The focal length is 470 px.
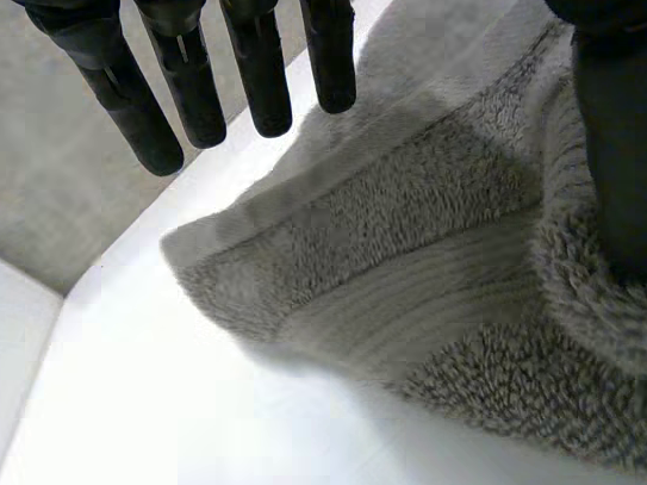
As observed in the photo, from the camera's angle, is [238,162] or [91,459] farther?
[238,162]

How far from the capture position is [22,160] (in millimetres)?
572

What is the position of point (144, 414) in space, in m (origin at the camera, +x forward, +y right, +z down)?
(0.267, -0.102, 0.098)

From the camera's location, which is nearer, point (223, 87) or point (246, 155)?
point (246, 155)

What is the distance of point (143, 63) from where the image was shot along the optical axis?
56.8cm

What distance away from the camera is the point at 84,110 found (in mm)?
571

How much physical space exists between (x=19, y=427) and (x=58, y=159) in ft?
1.05

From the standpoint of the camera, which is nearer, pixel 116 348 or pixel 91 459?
pixel 91 459

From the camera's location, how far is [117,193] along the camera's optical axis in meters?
0.62

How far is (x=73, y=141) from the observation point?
1.904ft

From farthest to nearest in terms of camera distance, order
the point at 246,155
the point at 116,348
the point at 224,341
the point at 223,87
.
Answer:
the point at 223,87
the point at 246,155
the point at 116,348
the point at 224,341

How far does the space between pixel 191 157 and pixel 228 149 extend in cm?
11.7

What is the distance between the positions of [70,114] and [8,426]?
35.3 centimetres

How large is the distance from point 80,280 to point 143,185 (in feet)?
0.52

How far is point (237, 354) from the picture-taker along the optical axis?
23.8cm

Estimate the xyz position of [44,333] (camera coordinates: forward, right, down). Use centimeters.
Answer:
(55.0, -32.8, 10.7)

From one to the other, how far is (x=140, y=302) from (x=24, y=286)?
11.51 inches

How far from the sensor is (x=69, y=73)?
21.69 inches

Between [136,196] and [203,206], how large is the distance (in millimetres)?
224

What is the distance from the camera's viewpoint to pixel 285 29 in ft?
1.97

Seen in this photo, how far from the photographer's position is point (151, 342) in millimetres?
323

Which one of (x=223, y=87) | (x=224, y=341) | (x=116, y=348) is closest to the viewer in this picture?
(x=224, y=341)

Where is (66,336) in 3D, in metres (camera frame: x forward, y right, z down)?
(0.499, -0.275, 0.101)
